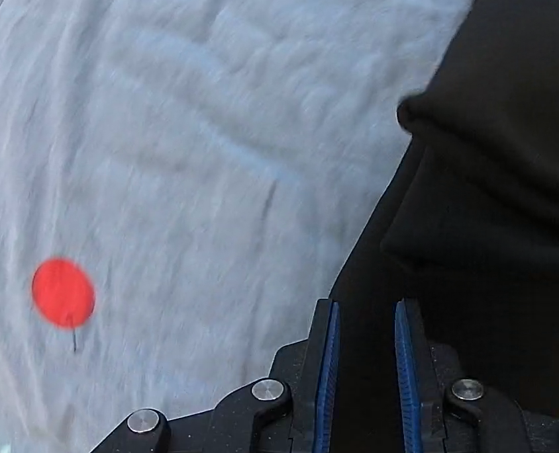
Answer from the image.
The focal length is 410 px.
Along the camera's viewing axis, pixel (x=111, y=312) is 23.4 cm out.
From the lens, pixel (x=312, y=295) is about 21.0 cm away.
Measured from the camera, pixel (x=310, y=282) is 21.0 cm away.
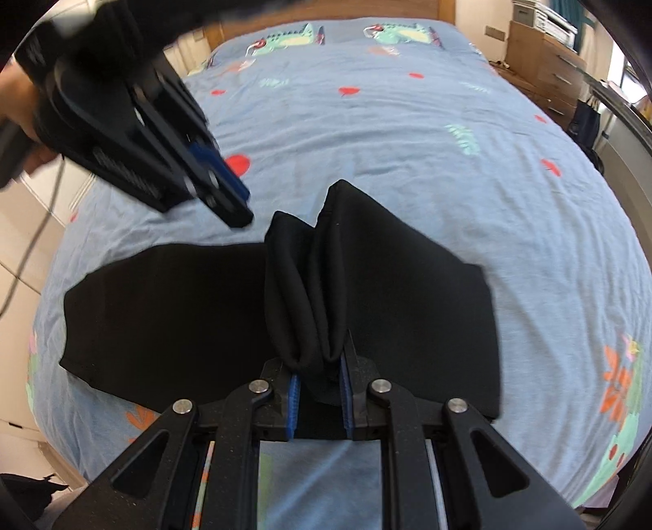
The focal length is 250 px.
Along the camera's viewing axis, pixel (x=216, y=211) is 12.9 cm out.
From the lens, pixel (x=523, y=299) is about 18.2 cm away.
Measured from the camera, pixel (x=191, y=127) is 11.9 cm away.
